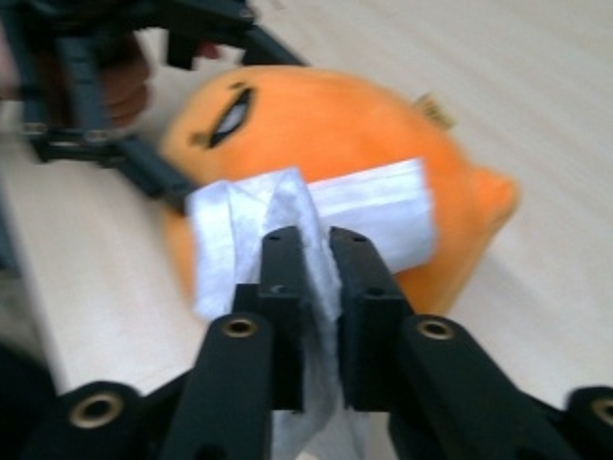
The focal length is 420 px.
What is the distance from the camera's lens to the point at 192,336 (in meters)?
0.204

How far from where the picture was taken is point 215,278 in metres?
0.100

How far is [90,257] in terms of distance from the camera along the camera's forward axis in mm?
230

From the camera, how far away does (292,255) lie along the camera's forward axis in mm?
88

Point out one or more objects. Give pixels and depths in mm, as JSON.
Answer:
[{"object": "wipe", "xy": [364, 206], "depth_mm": 122}]

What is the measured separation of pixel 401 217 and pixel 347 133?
0.133ft

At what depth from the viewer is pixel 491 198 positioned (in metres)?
0.161

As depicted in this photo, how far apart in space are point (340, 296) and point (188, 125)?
114 mm

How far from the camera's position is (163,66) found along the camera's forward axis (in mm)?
323

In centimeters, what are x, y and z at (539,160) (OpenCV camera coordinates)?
(13.9, -4.2, 26.1)

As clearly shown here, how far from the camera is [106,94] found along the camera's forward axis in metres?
0.200

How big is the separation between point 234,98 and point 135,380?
0.138 meters

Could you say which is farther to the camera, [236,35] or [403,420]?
[236,35]

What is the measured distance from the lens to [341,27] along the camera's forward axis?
1.123 ft

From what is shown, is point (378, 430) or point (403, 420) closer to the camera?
point (403, 420)

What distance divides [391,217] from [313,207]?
2.6cm

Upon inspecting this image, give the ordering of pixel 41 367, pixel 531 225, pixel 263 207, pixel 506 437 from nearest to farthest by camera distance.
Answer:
1. pixel 506 437
2. pixel 263 207
3. pixel 531 225
4. pixel 41 367

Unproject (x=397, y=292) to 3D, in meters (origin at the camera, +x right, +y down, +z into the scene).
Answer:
(0.016, 0.011, 0.077)
